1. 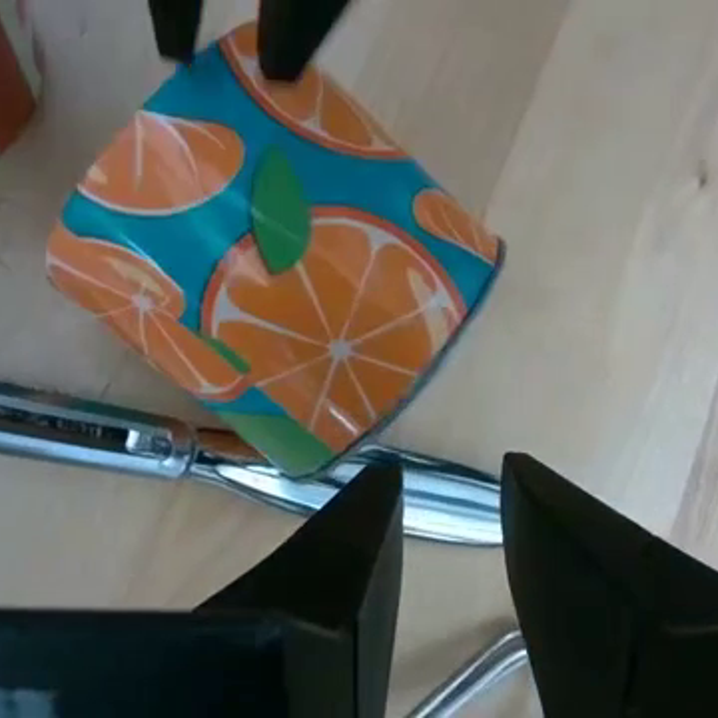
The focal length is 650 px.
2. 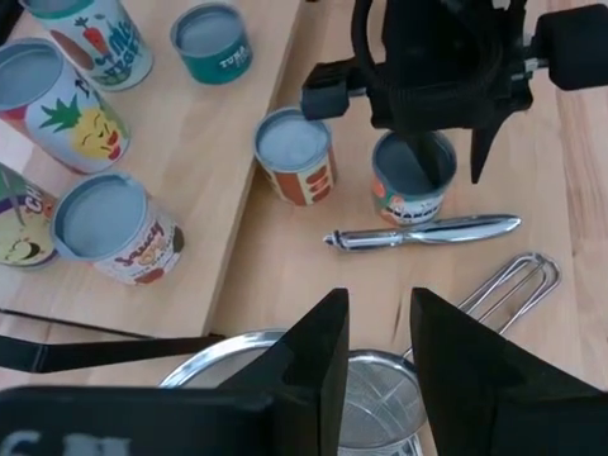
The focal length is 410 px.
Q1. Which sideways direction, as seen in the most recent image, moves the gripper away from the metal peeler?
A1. left

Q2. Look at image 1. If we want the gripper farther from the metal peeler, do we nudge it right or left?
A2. right

